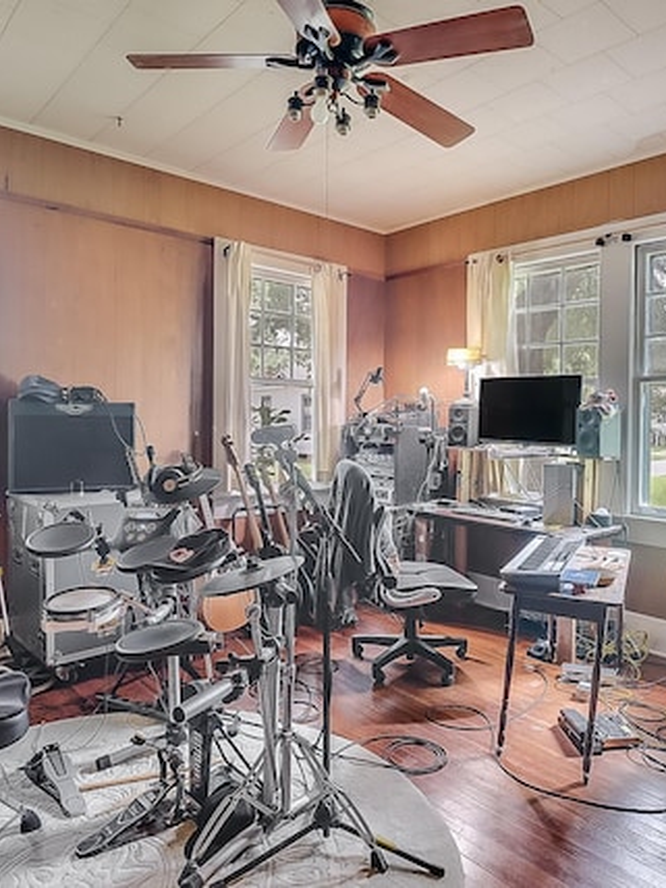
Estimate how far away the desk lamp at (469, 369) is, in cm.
449.8
